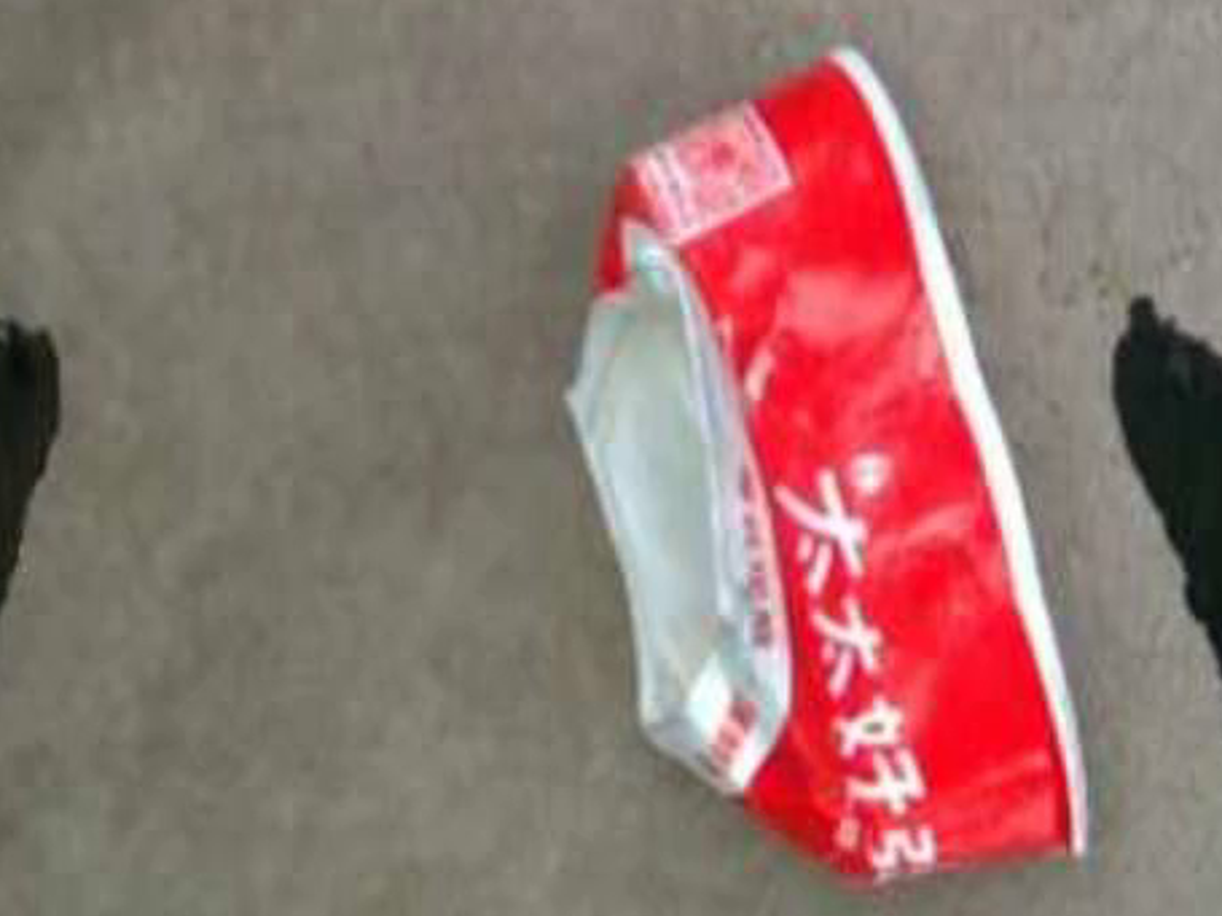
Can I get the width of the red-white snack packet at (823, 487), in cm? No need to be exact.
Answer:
10 centimeters
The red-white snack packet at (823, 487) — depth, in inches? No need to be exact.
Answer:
13 inches
